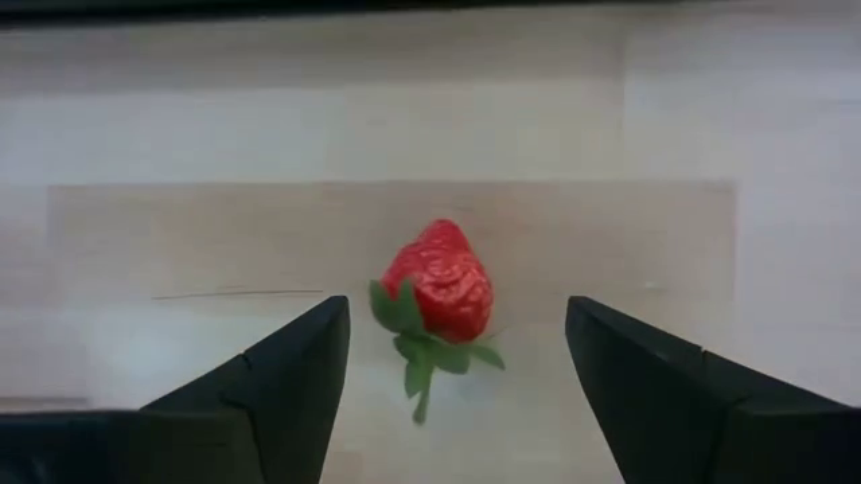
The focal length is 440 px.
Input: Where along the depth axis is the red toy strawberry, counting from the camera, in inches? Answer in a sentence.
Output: Along the camera's viewing axis, the red toy strawberry is 4.5 in out.
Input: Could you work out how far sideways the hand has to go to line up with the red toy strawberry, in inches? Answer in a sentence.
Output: The side offset from the fingertips to the red toy strawberry works out to 0.4 in left.
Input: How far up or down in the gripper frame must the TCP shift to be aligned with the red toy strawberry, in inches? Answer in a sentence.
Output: The gripper-frame vertical offset from the gripper line to the red toy strawberry comes out to 0.1 in up.
